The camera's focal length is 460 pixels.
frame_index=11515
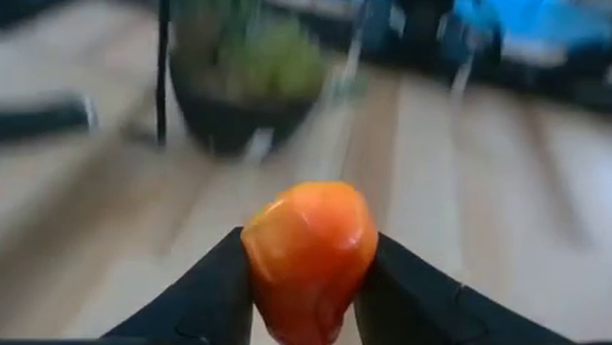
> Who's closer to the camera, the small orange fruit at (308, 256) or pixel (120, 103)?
The small orange fruit at (308, 256).
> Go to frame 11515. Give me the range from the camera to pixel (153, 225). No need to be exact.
Roughly 25 cm.
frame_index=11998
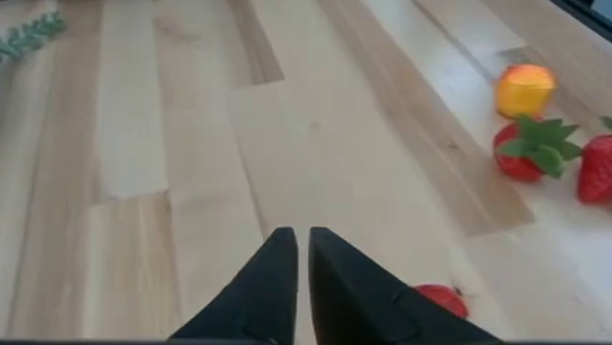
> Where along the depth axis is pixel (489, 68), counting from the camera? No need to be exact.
Roughly 32 cm.
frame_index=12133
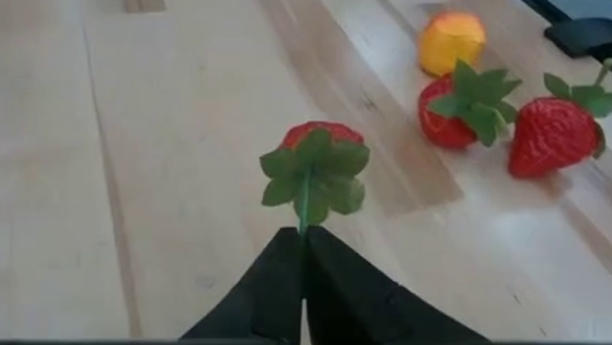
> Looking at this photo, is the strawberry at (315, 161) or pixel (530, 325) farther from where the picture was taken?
Pixel (530, 325).
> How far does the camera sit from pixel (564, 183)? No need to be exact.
Roughly 20 cm.
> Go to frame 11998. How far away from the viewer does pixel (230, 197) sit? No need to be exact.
Roughly 25 cm.
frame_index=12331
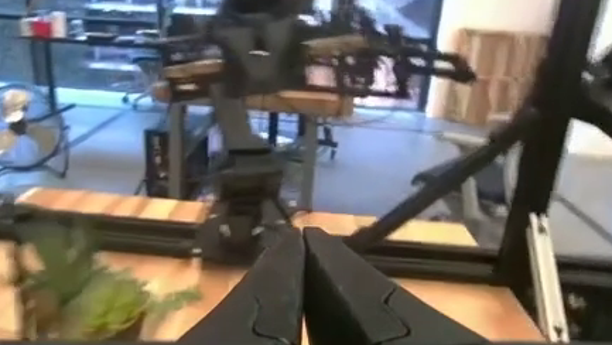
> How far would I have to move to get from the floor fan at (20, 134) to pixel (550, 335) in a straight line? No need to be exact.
Roughly 308 cm.
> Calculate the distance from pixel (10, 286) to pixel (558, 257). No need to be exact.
Roughly 72 cm.
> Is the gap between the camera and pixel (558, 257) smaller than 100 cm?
Yes.
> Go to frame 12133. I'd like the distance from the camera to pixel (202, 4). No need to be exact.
Roughly 25 cm.
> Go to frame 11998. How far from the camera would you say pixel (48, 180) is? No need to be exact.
Roughly 26 cm.
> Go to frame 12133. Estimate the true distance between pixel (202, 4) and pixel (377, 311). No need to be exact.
Roughly 22 cm.
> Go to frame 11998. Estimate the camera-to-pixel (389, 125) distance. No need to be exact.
Roughly 28 cm.
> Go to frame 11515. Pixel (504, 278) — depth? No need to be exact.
Roughly 27 cm.
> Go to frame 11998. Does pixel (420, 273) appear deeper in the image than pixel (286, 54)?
No.
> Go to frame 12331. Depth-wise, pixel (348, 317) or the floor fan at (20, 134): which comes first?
Pixel (348, 317).
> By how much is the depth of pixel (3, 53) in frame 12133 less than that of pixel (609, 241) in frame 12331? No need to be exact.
250 cm.
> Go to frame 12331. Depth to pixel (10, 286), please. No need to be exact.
Roughly 52 cm.
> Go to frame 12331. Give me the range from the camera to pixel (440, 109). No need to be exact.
Roughly 455 cm.
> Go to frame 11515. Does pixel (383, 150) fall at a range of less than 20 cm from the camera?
No.
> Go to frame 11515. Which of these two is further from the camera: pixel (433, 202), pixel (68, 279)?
Pixel (433, 202).
